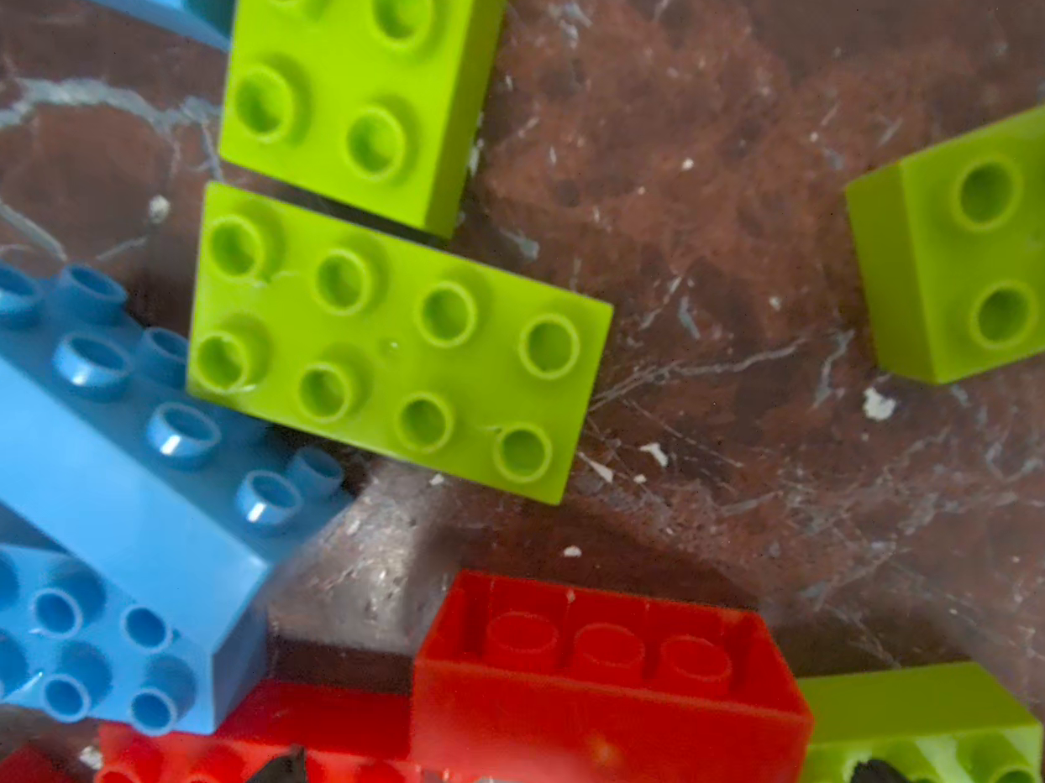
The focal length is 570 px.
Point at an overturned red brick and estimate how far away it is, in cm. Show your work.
Position in the image: (603, 712)
Endpoints: (413, 669), (812, 729)
Size in the image = sqrt((812 - 413)^2 + (729 - 669)^2) = 403 px
True size ≈ 6.3 cm
Distance from the camera = focal length * true size / size in the image = 570 * 6.3 / 403 = 8.9 cm
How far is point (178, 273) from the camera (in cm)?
10.6
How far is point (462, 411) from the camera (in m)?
0.09
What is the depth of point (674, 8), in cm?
9.3
